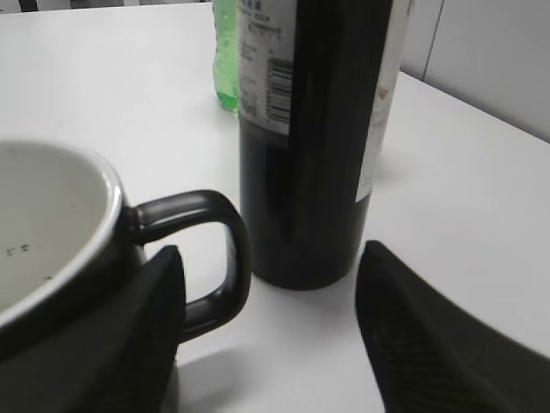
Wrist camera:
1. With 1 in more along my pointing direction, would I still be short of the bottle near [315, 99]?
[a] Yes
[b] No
a
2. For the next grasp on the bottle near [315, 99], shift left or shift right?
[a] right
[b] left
a
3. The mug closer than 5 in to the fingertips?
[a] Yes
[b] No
a
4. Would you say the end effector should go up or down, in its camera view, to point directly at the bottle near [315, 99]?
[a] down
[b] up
b
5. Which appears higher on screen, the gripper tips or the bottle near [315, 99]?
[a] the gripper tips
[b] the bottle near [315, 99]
b
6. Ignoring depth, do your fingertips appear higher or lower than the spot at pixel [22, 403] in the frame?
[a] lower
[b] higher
b
